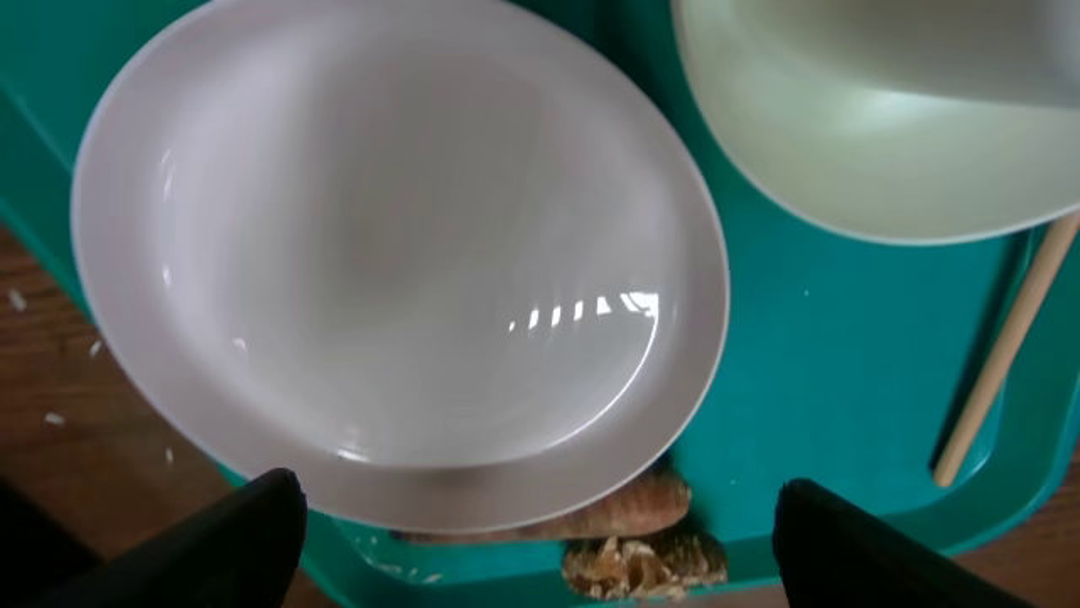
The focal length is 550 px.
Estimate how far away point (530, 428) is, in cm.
20.4
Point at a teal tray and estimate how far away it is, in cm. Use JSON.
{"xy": [864, 320], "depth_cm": 18.3}
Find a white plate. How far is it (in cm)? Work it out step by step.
Location: (399, 244)
Opposite edges: (80, 266), (724, 266)
Apparent size = 724 − 80 = 644 px
Real size ≈ 17.8 cm
Distance from the camera = focal length × real size ÷ apparent size = 550 × 17.8 ÷ 644 = 15.2 cm
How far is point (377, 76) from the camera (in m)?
0.138
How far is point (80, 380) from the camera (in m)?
0.207
